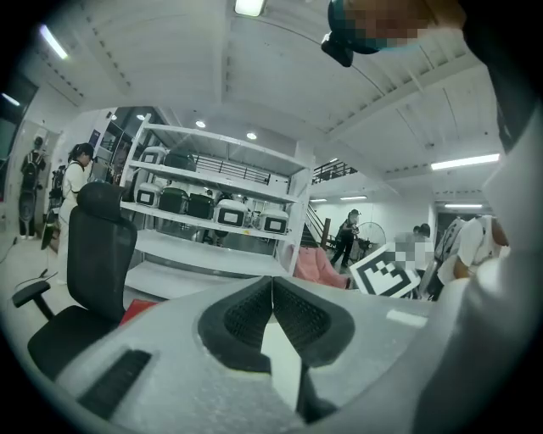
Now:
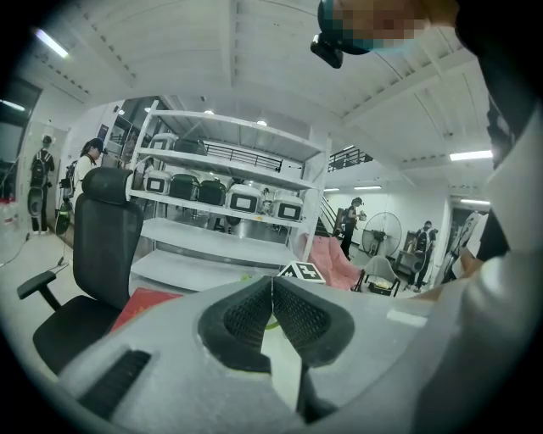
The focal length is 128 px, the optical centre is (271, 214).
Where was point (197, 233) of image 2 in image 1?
[186, 246]
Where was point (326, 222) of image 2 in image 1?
[314, 232]
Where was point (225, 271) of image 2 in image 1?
[213, 283]
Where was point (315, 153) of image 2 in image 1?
[300, 169]
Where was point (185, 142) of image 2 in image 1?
[175, 157]
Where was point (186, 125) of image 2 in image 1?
[177, 138]
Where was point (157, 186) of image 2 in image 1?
[147, 199]
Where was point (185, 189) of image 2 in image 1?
[174, 203]
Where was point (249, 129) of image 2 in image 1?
[237, 146]
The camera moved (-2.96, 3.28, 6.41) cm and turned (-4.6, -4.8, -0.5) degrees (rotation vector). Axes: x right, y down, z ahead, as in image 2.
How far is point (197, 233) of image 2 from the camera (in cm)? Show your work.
Match in image 1: (186, 246)
Lens distortion: too large to triangulate
Estimated depth ≈ 142.2 cm
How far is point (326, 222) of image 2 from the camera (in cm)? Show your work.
Match in image 1: (314, 232)
Lens distortion: small
Without the rotation = (314, 232) rotated by (4.6, 4.8, 0.5) degrees = (326, 222)
Shift in x = 326 − 326 = 0 px, too small to triangulate
Estimated depth ≈ 535.7 cm
